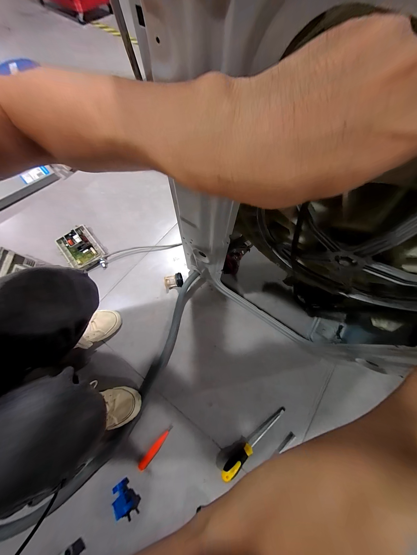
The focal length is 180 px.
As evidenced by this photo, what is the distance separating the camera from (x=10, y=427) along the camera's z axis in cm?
18.2

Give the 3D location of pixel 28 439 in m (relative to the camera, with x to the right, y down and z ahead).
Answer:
(-0.189, 0.170, 0.185)

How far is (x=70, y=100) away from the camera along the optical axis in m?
0.131

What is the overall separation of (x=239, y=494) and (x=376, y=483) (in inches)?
4.25

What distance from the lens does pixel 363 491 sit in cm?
11.5

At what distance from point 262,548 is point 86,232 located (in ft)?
2.926

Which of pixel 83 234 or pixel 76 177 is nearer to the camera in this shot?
pixel 83 234

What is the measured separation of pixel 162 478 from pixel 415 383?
25.34 inches

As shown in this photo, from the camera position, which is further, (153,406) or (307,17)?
(153,406)

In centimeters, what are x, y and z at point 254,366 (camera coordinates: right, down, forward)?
(15.1, 29.1, 57.8)

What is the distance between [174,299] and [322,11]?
2.080ft

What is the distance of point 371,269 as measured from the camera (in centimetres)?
21.2

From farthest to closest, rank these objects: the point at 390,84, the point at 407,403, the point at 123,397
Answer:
the point at 123,397 > the point at 407,403 > the point at 390,84

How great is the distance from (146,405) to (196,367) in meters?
0.180

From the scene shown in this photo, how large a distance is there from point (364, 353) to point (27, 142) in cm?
55.8

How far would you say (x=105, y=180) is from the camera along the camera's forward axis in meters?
0.824

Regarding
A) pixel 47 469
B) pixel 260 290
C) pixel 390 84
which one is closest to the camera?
pixel 390 84

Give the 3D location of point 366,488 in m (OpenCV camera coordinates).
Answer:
(0.103, 0.138, 0.115)

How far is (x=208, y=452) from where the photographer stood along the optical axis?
0.500 meters

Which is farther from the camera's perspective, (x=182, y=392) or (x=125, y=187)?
(x=125, y=187)

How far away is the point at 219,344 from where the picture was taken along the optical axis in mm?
614

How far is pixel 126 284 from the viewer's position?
0.679 meters

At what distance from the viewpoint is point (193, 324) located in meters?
0.634
